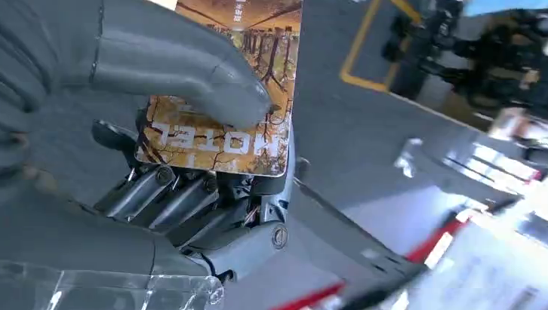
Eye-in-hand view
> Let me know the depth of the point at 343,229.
127.6 cm
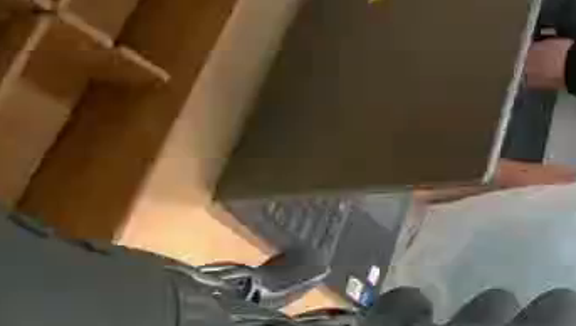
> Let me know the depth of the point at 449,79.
36.6 cm
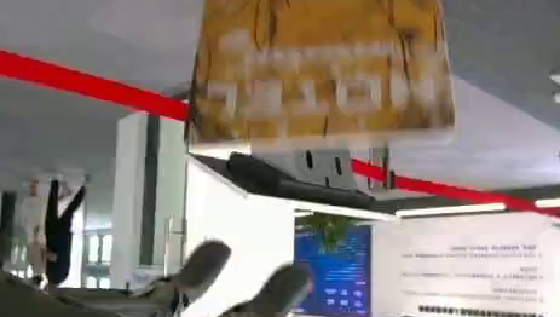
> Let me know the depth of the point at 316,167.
126.2 cm
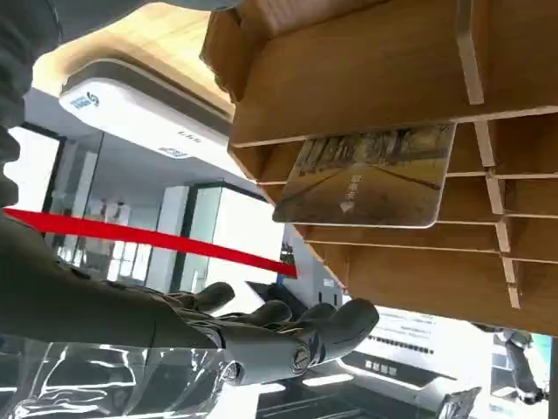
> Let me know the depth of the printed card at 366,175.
10.9 cm
